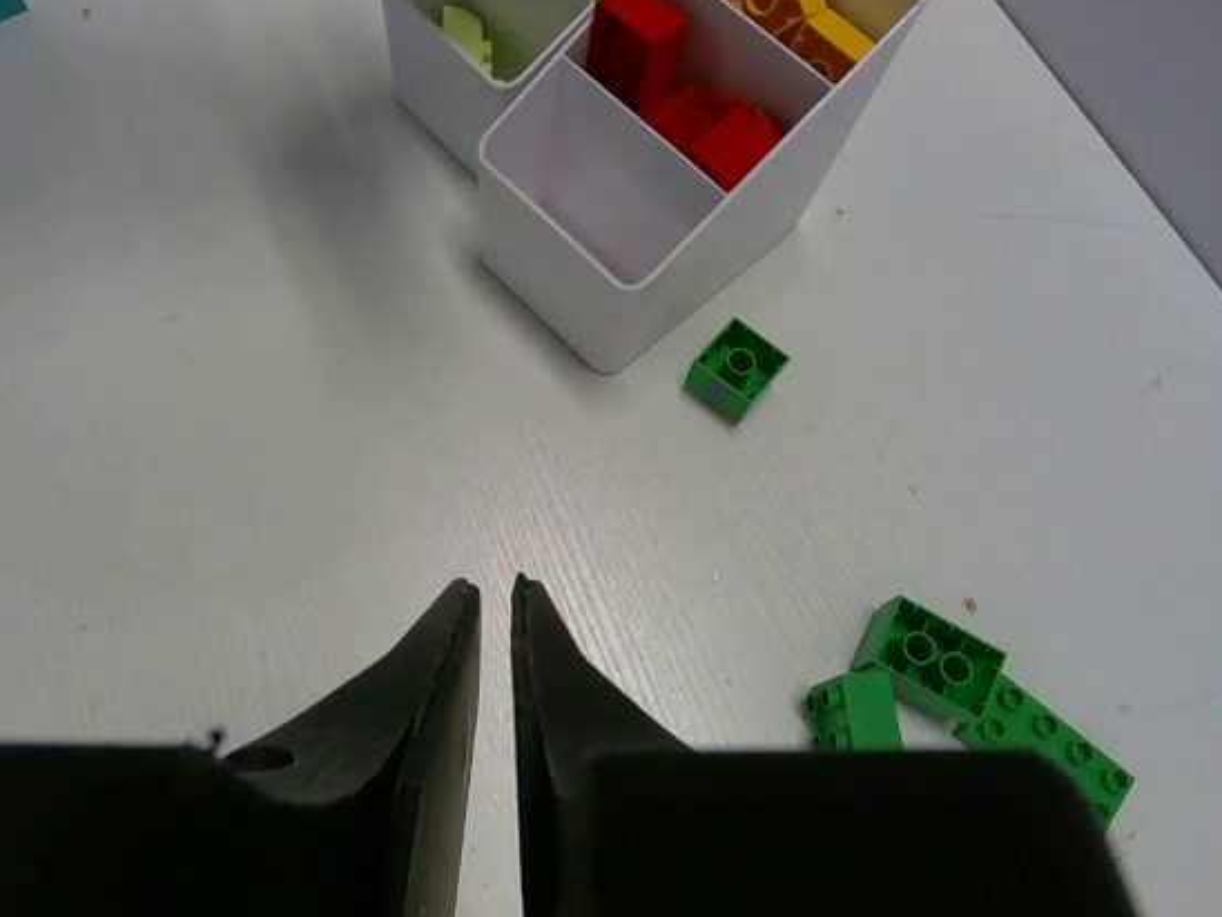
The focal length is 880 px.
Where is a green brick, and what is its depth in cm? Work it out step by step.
Pixel: (852, 708)
Opposite edges: (812, 721), (896, 707)
Size in pixels = sqrt((896 - 812)^2 + (721 - 707)^2) = 85 px
True size ≈ 3.4 cm
Distance = focal length * true size / size in pixels = 880 * 3.4 / 85 = 35.2 cm
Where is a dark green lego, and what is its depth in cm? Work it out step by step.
Pixel: (739, 367)
Opposite edges: (708, 402), (760, 338)
Size in pixels = sqrt((760 - 708)^2 + (402 - 338)^2) = 82 px
True size ≈ 3.8 cm
Distance = focal length * true size / size in pixels = 880 * 3.8 / 82 = 40.8 cm
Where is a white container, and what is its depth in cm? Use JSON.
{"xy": [605, 228], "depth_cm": 40.5}
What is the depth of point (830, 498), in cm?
38.8
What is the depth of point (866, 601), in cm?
37.2
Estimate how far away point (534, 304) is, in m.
0.403
